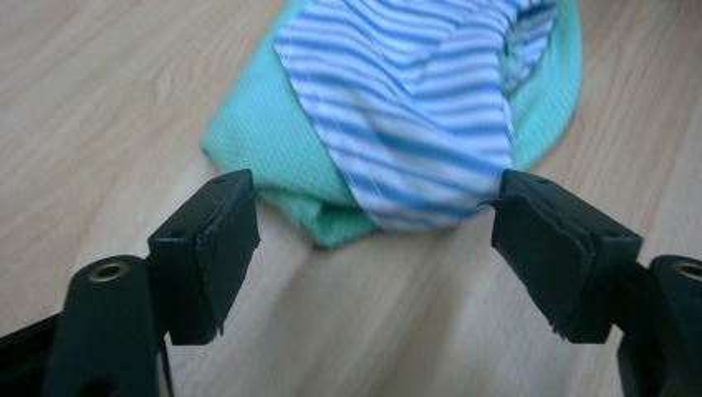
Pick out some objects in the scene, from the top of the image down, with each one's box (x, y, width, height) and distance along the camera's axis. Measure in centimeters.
- teal cloth: [200, 0, 381, 246], 12.1 cm
- blue striped cloth: [275, 0, 281, 232], 12.1 cm

